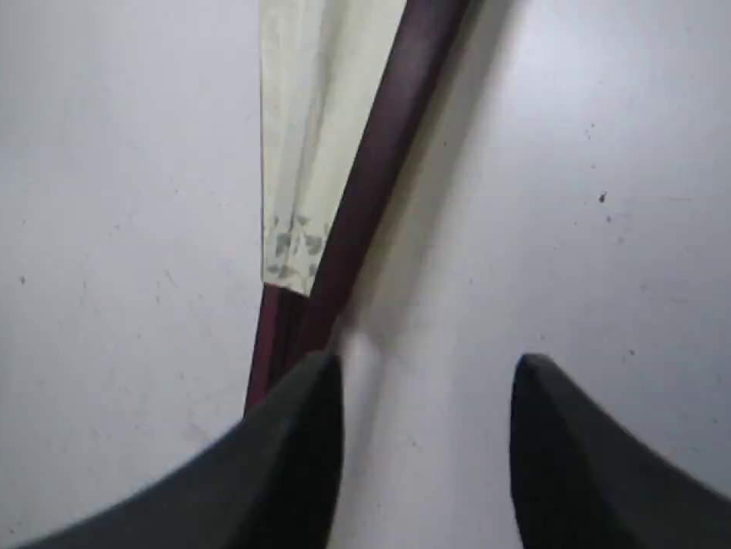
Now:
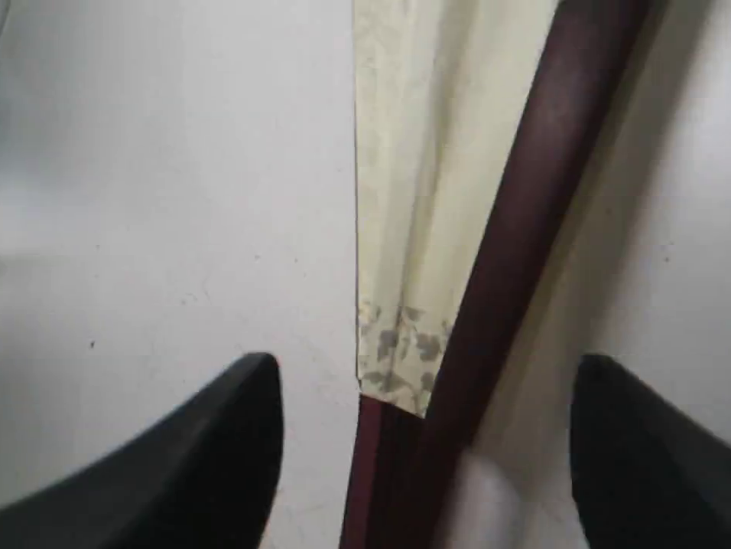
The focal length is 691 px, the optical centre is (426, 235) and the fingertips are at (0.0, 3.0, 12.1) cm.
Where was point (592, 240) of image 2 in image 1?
[433, 164]
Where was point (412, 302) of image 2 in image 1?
[302, 212]
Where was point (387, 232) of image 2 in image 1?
[284, 162]
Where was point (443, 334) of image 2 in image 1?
[324, 235]
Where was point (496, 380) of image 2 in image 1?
[362, 267]
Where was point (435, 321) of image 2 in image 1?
[318, 225]
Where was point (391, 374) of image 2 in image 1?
[285, 266]
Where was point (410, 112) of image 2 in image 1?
[302, 69]
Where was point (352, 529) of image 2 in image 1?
[256, 378]
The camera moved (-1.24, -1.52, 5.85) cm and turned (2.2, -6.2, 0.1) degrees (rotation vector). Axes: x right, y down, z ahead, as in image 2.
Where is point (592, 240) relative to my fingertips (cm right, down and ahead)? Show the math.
Same point in image 1: (433, 164)
Lens distortion: small
With the camera's turn undone = (433, 164) rotated by (-2.2, 6.2, -0.1) degrees = (508, 190)
Disparity in x = 508 - 592 = -84 px
Pixels from centre = 508 - 426 = 82 px
Depth = (focal length * move right - pixels from centre * move ahead) / disparity = (691 * (-1.24) - 82 * 5.85) / (-84) = (-856.84 - 479.7) / (-84) = -1336.54 / (-84) = 15.9 cm
Right of the camera = (x - centre x) * depth / focal length = (592 - 426) * 15.9 / 691 = 3.8 cm
Down from the camera = (y - centre y) * depth / focal length = (240 - 235) * 15.9 / 691 = 0.1 cm
Offset = (right, down, depth) - fingertips = (3.8, 0.1, 15.9) - (0.0, 3.0, 12.1) = (3.8, -2.9, 3.8) cm
Between the fingers? no
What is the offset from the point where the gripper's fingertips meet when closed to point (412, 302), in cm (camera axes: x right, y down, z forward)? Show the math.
Same point in image 1: (302, 212)
Lens distortion: small
With the camera's turn undone = (302, 212) rotated by (-2.2, 6.2, -0.1) degrees = (378, 239)
Disparity in y = 239 - 302 = -63 px
Pixels from centre = 239 - 235 = 4 px
Depth = (focal length * move down - pixels from centre * move ahead) / disparity = (691 * (-1.52) - 4 * 5.85) / (-63) = (-1050.32 - 23.4) / (-63) = -1073.72 / (-63) = 17.0 cm
Right of the camera = (x - centre x) * depth / focal length = (412 - 426) * 17.0 / 691 = -0.3 cm
Down from the camera = (y - centre y) * depth / focal length = (302 - 235) * 17.0 / 691 = 1.6 cm
Offset = (right, down, depth) - fingertips = (-0.3, 1.6, 17.0) - (0.0, 3.0, 12.1) = (-0.3, -1.4, 4.9) cm
Between the fingers? no
